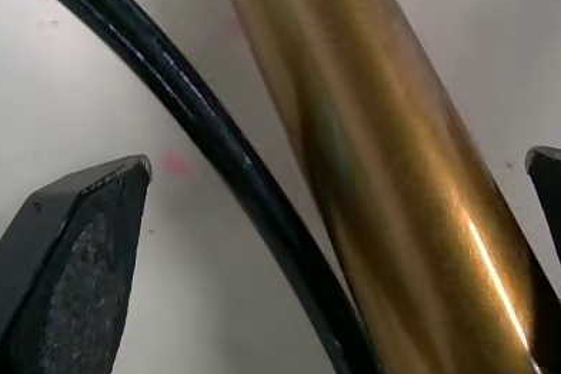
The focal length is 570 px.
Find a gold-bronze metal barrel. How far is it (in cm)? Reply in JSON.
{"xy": [456, 301], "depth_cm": 7.3}
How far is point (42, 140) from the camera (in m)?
0.118
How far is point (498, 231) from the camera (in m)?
0.076
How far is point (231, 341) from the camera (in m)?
0.099
